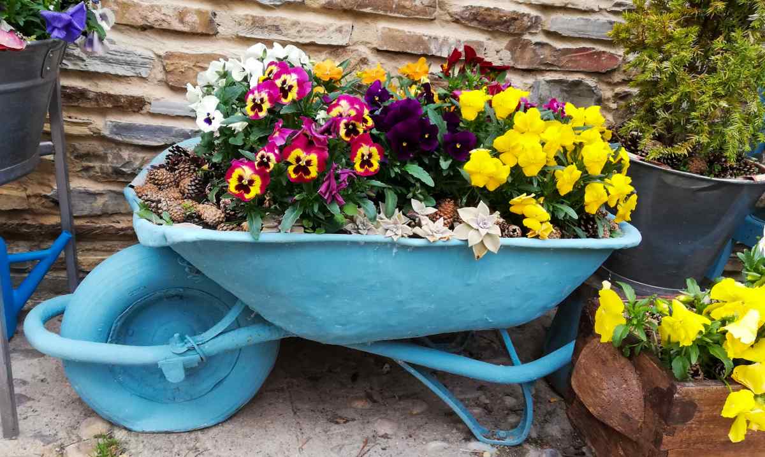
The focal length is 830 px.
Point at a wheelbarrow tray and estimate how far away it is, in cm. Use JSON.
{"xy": [385, 277], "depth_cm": 134.7}
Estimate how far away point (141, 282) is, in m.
1.455
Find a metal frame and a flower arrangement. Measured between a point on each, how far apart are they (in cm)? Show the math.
Metal frame: at (264, 329), depth ≈ 147.4 cm
Flower arrangement: at (389, 153), depth ≈ 139.4 cm
Offset in the image plane ≈ 37.6 cm
Depth offset = 147.4 − 139.4 = 8.0 cm
Total distance = √(offset in the image plane² + depth offset²) = √(37.6² + 8.0²) = 38.4 cm
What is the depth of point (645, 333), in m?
1.289
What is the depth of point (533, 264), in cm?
138.7
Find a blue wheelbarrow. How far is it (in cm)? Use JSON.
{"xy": [295, 285], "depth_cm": 134.6}
